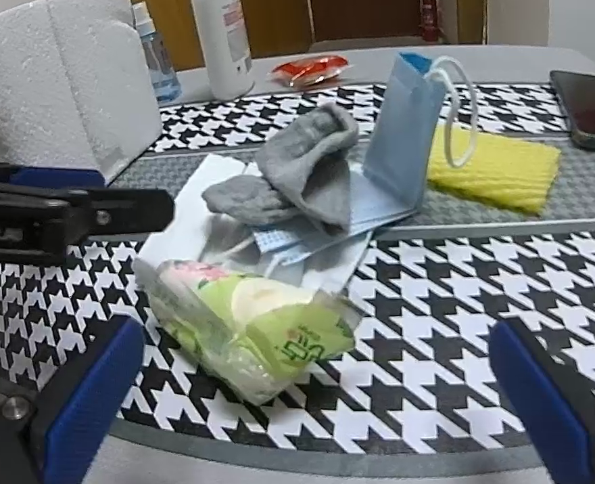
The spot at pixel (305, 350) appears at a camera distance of 133 mm.
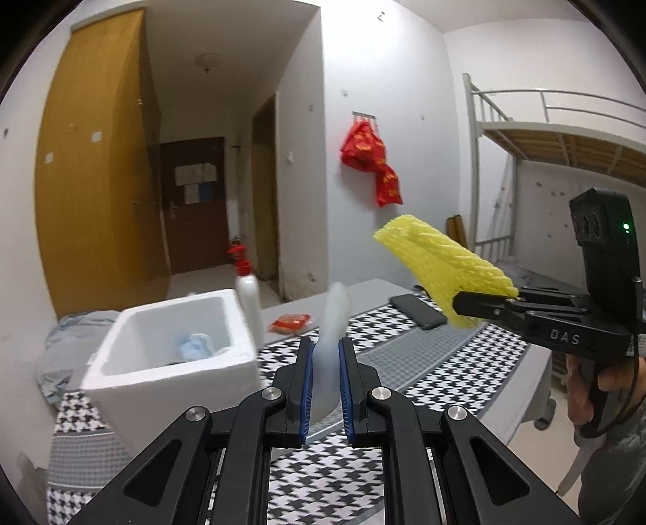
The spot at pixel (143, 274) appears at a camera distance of 1626 mm.
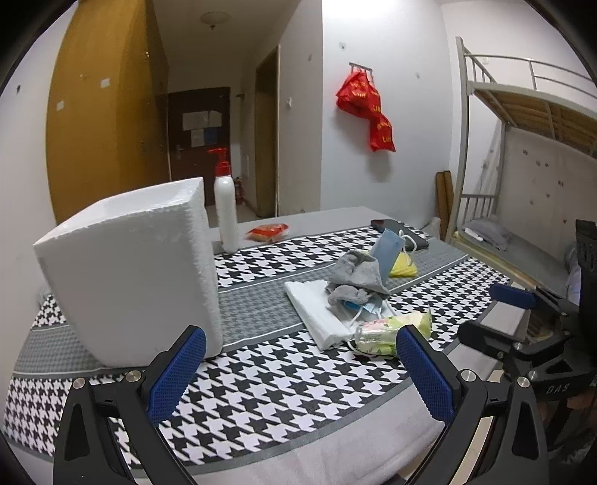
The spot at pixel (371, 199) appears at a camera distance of 1693 mm.
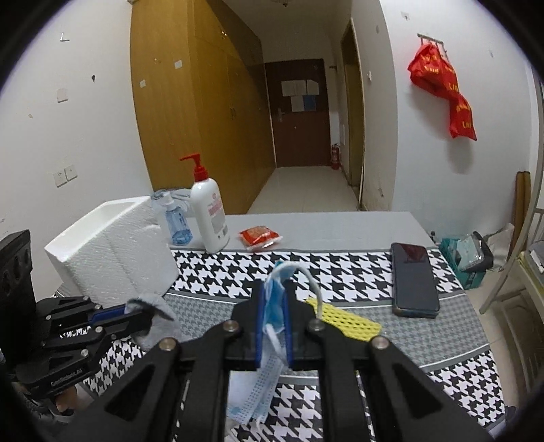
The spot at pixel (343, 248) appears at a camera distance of 381 mm.
